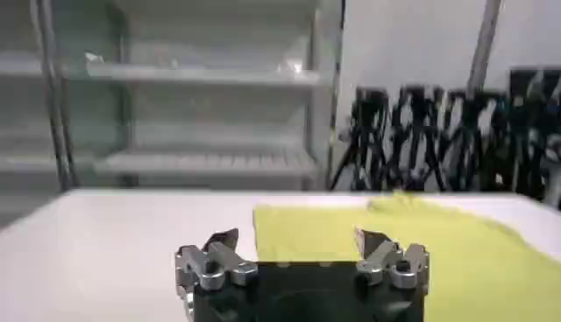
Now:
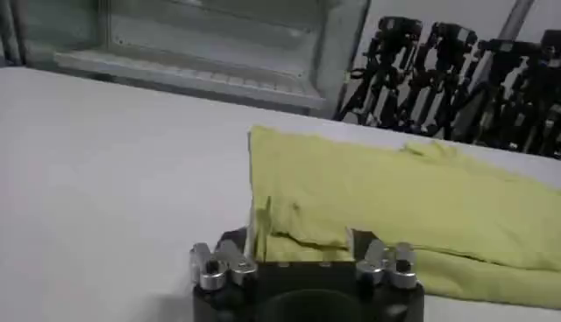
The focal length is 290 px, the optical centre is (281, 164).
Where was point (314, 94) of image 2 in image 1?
[308, 161]
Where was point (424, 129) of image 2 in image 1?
[415, 174]
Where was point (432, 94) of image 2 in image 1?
[415, 142]
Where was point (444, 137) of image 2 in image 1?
[437, 179]
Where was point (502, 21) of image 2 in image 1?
[467, 68]
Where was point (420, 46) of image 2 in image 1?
[392, 108]
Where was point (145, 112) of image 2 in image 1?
[169, 213]
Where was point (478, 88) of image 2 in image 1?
[458, 130]
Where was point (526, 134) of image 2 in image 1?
[512, 164]
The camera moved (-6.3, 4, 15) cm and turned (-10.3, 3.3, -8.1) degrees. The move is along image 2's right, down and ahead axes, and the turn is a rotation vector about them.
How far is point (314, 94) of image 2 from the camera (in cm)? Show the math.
In image 1: (308, 161)
Lens distortion: small
Without the rotation = (308, 161) rotated by (10.3, -3.3, 8.1) degrees = (295, 111)
Disparity in x = 295 - 314 = -19 px
Pixels from centre = 295 - 281 = 14 px
Depth = (focal length · move right - pixels from centre · move ahead) / disparity = (290 · (-6.3) - 14 · 15) / (-19) = (-1827 - 210) / (-19) = -2037 / (-19) = 107.2 cm
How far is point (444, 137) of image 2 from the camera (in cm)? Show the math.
In image 1: (437, 179)
Lens distortion: small
Without the rotation = (437, 179) rotated by (10.3, -3.3, 8.1) degrees = (416, 147)
Disparity in x = 416 - 444 = -28 px
Pixels from centre = 416 - 281 = 135 px
Depth = (focal length · move right - pixels from centre · move ahead) / disparity = (290 · (-6.3) - 135 · 15) / (-28) = (-1827 - 2025) / (-28) = -3852 / (-28) = 137.6 cm
